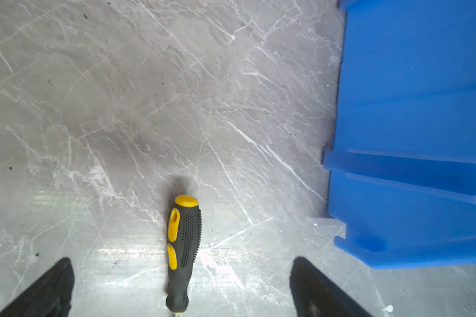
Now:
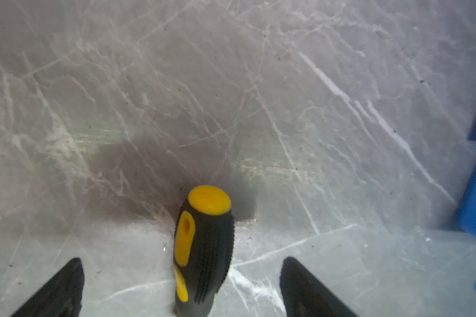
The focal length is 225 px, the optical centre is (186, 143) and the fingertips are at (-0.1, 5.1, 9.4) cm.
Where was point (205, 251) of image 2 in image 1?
[186, 231]
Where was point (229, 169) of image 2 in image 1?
[197, 186]
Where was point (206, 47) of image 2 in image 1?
[180, 120]
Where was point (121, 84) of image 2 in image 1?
[135, 140]
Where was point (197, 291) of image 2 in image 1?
[182, 257]
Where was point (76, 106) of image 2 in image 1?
[109, 153]
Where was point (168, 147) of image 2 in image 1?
[161, 174]
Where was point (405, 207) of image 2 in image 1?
[298, 205]
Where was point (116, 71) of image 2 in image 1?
[132, 133]
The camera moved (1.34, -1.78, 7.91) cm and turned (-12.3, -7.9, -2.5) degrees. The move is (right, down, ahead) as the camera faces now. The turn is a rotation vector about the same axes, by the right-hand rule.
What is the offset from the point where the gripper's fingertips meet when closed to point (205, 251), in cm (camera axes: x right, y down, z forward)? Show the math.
Match in image 1: (186, 231)
Lens distortion: small
With the camera's turn undone = (186, 231) rotated by (12.3, 7.9, 2.5) degrees = (214, 180)
Disparity in y = 180 - 251 = -71 px
Pixels from centre = 180 - 143 = 37 px
Depth = (focal length * move down - pixels from centre * move ahead) / disparity = (225 * (-1.78) - 37 * 7.91) / (-71) = (-400.5 - 292.67) / (-71) = -693.17 / (-71) = 9.8 cm
Right of the camera ~ 0.9 cm
Down from the camera ~ 4.4 cm
From the fingertips = (right, down, depth) - fingertips = (0.9, 4.4, 9.8) - (-0.1, 5.1, 9.4) = (1.0, -0.7, 0.4) cm
Would the fingertips close on that exact spot? maybe
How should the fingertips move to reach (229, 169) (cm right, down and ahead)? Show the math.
Match in image 1: (197, 186)
Lens distortion: small, but non-square pixels can throw off triangulation
Depth ~ 11.0 cm
Right of the camera = (x - centre x) * depth / focal length = (229 - 186) * 11.0 / 225 = 2.1 cm
Down from the camera = (y - centre y) * depth / focal length = (169 - 143) * 11.0 / 225 = 1.3 cm
From the fingertips = (right, down, depth) - fingertips = (2.1, 1.3, 11.0) - (-0.1, 5.1, 9.4) = (2.2, -3.8, 1.6) cm
Would the fingertips close on that exact spot? no
